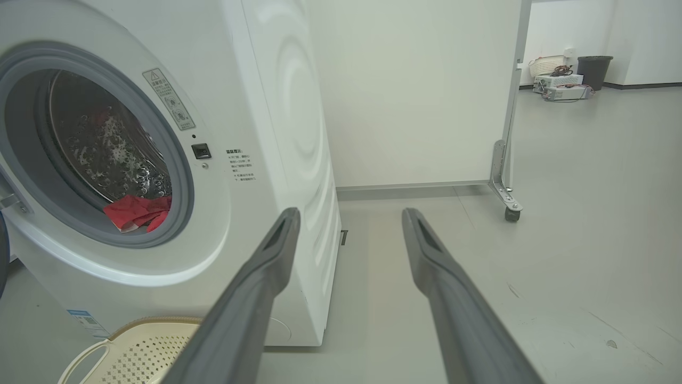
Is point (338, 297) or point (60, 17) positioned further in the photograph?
point (338, 297)

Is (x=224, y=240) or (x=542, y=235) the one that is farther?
(x=542, y=235)

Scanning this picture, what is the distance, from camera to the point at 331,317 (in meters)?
0.673

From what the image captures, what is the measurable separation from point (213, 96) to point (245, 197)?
13.8 centimetres

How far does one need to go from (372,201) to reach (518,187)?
62.6cm

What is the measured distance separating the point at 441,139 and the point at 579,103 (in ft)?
6.829

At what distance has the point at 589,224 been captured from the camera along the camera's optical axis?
0.854 metres

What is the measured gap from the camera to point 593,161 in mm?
1222

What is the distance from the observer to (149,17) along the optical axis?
0.275 metres

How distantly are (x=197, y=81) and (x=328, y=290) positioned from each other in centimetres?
53.2

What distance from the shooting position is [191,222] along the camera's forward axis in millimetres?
441

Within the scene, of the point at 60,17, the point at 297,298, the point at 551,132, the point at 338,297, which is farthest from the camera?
the point at 551,132

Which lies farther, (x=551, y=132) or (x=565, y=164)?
(x=551, y=132)

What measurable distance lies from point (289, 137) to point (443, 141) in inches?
27.46

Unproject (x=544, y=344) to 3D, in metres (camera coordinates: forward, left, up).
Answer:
(0.549, -0.440, -0.290)

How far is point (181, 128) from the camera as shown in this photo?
0.358m

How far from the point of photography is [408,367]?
0.544m

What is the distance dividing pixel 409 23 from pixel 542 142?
1.236 metres

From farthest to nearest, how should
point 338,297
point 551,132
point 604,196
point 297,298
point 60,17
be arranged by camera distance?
point 551,132
point 604,196
point 338,297
point 297,298
point 60,17

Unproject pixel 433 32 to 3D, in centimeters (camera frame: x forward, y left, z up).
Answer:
(77.6, -27.6, 53.0)

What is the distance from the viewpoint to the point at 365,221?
103.3cm

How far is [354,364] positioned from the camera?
1.849 feet

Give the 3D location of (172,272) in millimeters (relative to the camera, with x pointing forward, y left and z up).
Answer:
(505, 326, -121)
